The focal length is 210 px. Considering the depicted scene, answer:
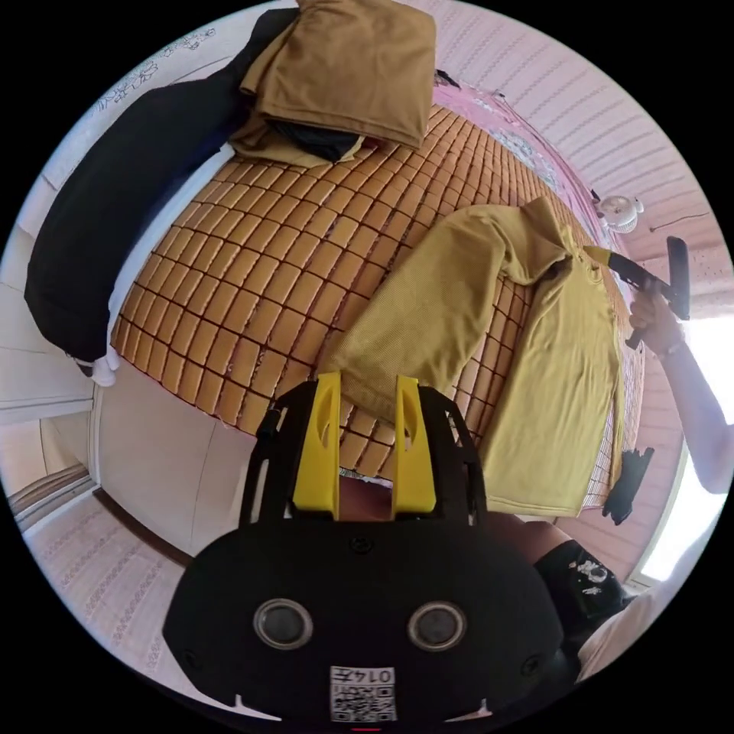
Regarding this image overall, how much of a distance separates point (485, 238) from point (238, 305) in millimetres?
285

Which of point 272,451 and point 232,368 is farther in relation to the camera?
point 232,368

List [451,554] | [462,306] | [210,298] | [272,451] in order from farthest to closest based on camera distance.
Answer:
[462,306] → [210,298] → [272,451] → [451,554]

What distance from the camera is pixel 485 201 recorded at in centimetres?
23.7

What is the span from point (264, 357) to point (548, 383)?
34.6 centimetres

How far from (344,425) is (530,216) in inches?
16.38

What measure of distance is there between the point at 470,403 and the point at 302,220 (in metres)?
0.255

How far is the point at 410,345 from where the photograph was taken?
0.638 feet

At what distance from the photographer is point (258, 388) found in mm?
165

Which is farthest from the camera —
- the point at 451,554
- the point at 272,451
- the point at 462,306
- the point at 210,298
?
the point at 462,306

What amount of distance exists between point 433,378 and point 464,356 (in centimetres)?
4.5

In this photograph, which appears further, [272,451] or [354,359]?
[354,359]

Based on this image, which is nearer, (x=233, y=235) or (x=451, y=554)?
(x=451, y=554)

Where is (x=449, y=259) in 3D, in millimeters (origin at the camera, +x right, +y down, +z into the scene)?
(87, -127, 209)

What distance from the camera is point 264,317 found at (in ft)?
0.546

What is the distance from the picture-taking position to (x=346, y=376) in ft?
0.586

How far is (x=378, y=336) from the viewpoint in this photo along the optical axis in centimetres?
18.7

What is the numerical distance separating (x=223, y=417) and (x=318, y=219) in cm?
20.6

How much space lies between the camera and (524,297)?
0.787 feet

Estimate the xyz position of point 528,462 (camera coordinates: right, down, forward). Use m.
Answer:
(0.218, 0.121, 0.234)

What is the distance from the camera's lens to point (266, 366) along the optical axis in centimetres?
16.7

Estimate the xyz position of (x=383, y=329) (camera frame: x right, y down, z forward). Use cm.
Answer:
(1.2, -4.0, 18.8)

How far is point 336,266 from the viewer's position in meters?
0.182
